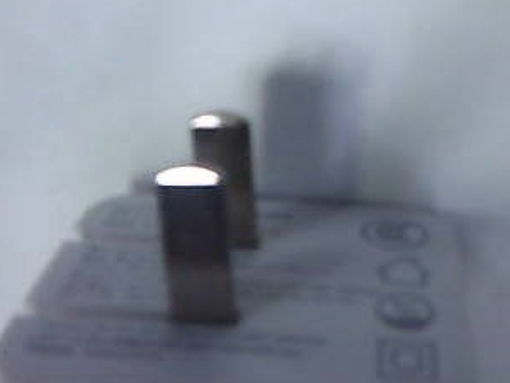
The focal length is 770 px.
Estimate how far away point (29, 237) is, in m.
0.102
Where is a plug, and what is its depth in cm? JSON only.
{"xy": [179, 361], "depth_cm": 6.7}
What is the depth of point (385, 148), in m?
0.094
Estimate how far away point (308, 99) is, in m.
0.092
